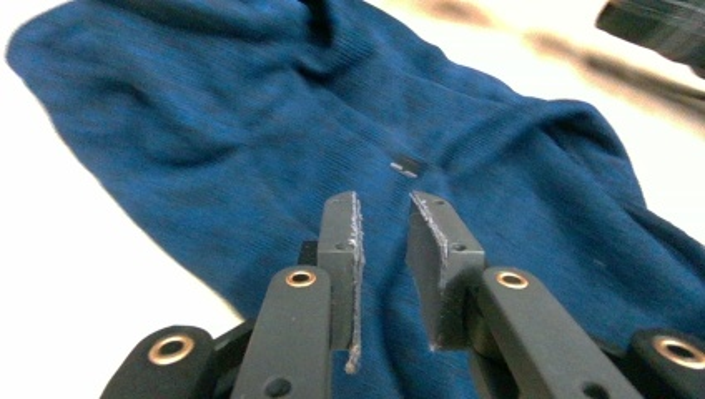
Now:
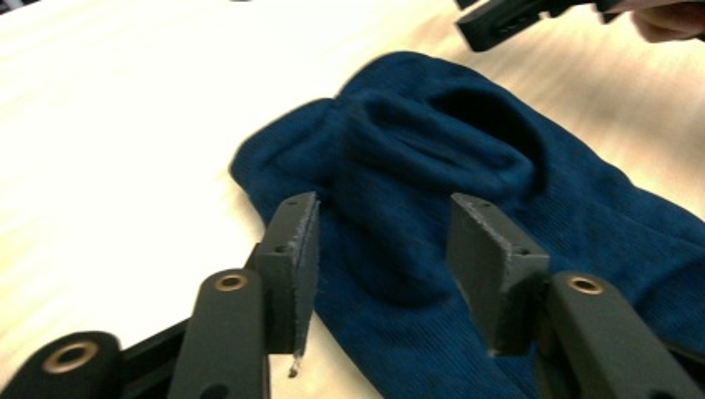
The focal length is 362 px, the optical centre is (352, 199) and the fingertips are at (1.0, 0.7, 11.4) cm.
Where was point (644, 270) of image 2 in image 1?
[452, 128]
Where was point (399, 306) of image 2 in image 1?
[181, 165]
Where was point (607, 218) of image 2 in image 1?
[426, 90]
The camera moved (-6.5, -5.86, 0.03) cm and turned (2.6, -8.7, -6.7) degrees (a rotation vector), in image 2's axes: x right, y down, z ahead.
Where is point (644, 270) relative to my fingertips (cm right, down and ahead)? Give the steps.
Same point in image 1: (452, 128)
Lens distortion: small
Without the rotation = (452, 128) rotated by (-2.6, 8.7, 6.7) degrees = (520, 157)
Parallax in x = 520 - 644 = -124 px
Pixels from centre = 520 - 352 = 168 px
Depth = (focal length × move right - pixels from centre × move ahead) / parallax = (362 × (-6.5) - 168 × 0.03) / (-124) = (-2353 - 5.04) / (-124) = -2358.04 / (-124) = 19.0 cm
Right of the camera ≈ 15.5 cm
Down from the camera ≈ 3.7 cm
From the fingertips = (right, down, depth) - fingertips = (15.5, 3.7, 19.0) - (1.0, 0.7, 11.4) = (14.5, 3.0, 7.6) cm
Between the fingers? no
